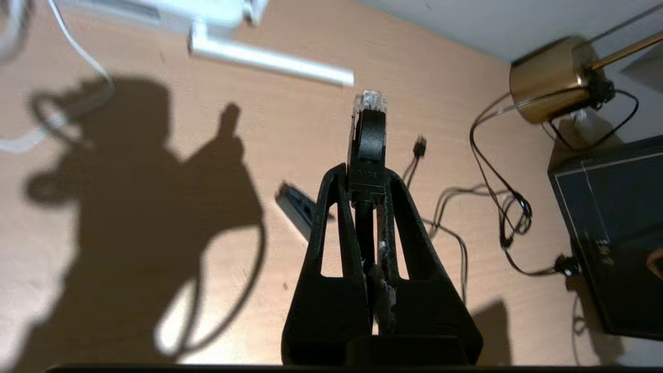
**I'm wondering how far point column 528, row 275 is from point column 84, row 159.
a: 58.5 cm
b: 105.4 cm**
a

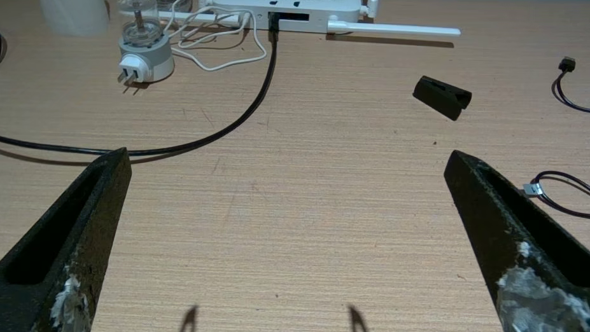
**I'm wondering how far point column 245, row 257 is from point column 447, row 318.
a: 24.9 cm
b: 9.0 cm
c: 15.0 cm**
c

